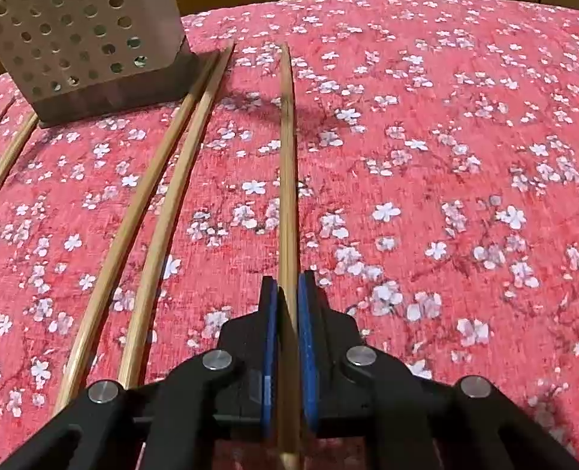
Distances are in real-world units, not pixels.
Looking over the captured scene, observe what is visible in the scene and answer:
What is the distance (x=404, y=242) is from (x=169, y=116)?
158 millimetres

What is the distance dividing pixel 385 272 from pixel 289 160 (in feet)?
0.233

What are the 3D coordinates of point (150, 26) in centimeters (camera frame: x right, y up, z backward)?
(-8.1, 11.8, -17.8)

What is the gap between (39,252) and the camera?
0.162 m

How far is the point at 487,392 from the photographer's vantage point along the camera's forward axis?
2.66 inches

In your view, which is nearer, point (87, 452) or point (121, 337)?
point (87, 452)

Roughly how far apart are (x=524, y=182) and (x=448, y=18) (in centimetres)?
18.5

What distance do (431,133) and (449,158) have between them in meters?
0.019

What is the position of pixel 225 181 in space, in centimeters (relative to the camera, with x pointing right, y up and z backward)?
(-3.0, 2.5, -17.2)

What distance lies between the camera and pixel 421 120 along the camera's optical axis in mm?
180

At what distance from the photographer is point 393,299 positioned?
0.422ft

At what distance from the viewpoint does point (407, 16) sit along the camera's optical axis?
256mm

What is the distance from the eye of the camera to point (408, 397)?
6.9 centimetres

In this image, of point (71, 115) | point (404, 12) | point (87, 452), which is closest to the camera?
point (87, 452)

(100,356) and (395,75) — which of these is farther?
(395,75)

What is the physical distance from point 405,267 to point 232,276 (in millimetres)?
66

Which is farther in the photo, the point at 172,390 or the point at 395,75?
the point at 395,75

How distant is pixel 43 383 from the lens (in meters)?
0.123

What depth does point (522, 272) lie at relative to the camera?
124 mm

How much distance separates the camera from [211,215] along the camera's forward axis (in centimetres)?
16.2

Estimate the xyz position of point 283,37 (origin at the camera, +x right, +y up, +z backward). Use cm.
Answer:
(-0.4, 14.8, -25.0)

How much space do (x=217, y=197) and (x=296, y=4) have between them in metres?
0.224

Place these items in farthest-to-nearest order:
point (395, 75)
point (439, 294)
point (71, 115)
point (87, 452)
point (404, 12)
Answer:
1. point (404, 12)
2. point (71, 115)
3. point (395, 75)
4. point (439, 294)
5. point (87, 452)
